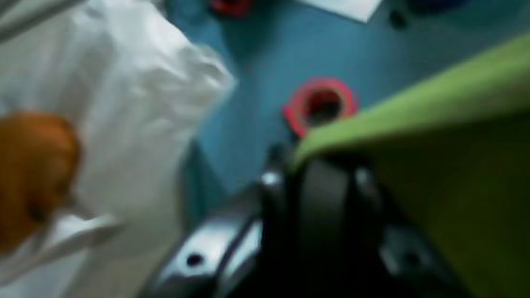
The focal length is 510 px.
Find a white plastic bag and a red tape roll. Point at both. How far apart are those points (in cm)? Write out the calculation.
White plastic bag: pixel (81, 193), depth ≈ 33.9 cm
Red tape roll: pixel (320, 106), depth ≈ 36.4 cm
Difference in the image plane ≈ 17.0 cm
Depth difference = 36.4 - 33.9 = 2.5 cm
Distance = √(difference in the image plane² + depth difference²) = √(17.0² + 2.5²) = 17.2 cm
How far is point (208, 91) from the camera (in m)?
0.30
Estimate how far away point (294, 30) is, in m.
0.41
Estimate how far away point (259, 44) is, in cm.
41.4
